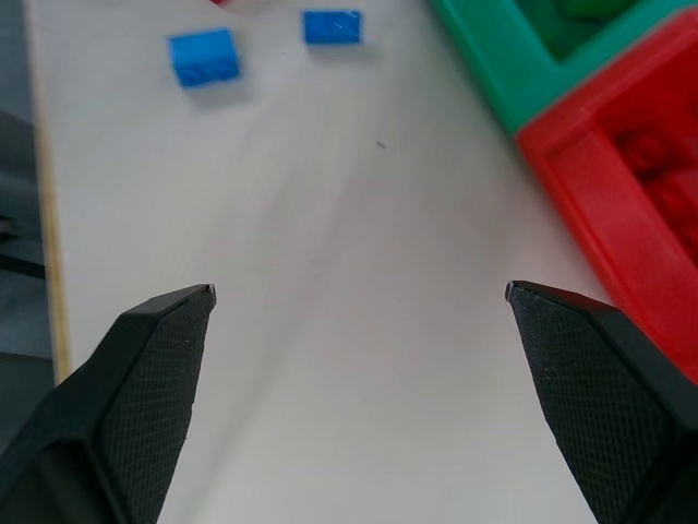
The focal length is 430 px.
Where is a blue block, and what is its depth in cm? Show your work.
Location: (204, 57)
Edge pixels: (171, 63), (236, 52)
Span in the image = √((236 - 171)² + (63 - 52)²) = 66 px
Actual span ≈ 3.1 cm
Distance = focal length · actual span / span in the image = 430 · 3.1 / 66 = 20.2 cm
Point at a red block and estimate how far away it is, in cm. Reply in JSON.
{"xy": [612, 152], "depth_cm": 16.5}
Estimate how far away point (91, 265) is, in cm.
18.7
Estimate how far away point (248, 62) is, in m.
0.227
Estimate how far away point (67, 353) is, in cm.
17.2
